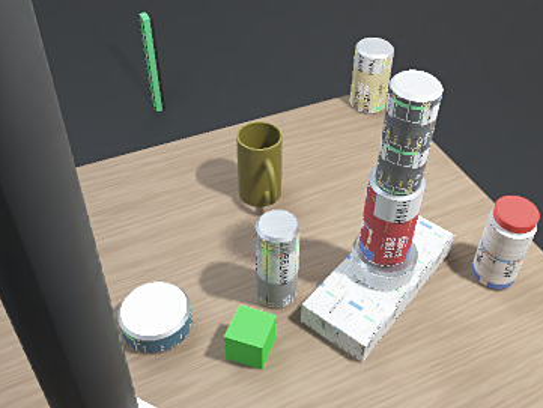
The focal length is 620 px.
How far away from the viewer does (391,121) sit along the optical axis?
0.62 metres

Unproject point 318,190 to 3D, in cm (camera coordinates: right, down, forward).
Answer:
(7.4, -2.1, 97.0)

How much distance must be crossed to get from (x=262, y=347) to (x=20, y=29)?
0.52 m

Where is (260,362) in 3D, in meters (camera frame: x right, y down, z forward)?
(-0.011, 0.184, 0.743)

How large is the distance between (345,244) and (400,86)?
1.110 feet

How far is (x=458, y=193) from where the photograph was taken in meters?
0.97

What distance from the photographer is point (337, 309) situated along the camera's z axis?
30.27 inches

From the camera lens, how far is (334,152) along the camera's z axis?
103.4cm

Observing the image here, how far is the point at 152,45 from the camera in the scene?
7.686ft

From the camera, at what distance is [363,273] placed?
780 mm

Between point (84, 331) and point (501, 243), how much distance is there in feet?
1.78

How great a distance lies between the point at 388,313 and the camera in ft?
2.50

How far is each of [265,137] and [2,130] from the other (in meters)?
0.65

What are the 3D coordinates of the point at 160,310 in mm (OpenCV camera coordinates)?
(-131, 128, 772)

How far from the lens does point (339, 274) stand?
2.646 feet

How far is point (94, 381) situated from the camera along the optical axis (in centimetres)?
44.6

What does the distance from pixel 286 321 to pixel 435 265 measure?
21.9cm
